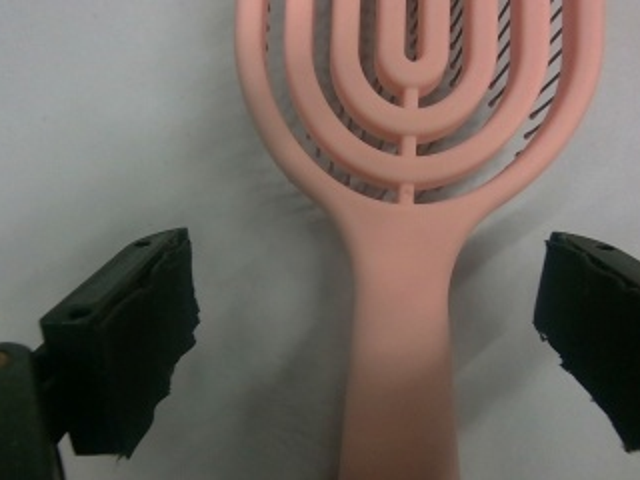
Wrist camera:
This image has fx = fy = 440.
### Is the handle at (x=401, y=339) further away from the camera than point (x=273, y=223)? (yes/no)
No.

### What's the straight distance from point (x=427, y=375) over to the handle at (x=401, y=339)? (Unit: millimetres) Just the number.
9

### How much farther into the scene does point (x=31, y=221) lie than point (x=59, y=417)? (Unit: millimetres) Just the number.
56

### How far is point (x=427, y=375) from me, looking through this camera? (Unit: millimetres) Just the number.
86

### How far off is point (x=465, y=199) from whoever took this picture? (Unit: millimetres) Just the number.
88

### Estimate depth: point (x=557, y=379). (Unit: millimetres) Just the number.
110

### Please determine how far apart point (x=273, y=223) and point (x=557, y=379) are. (Unit: millimetres) Just the number.
84

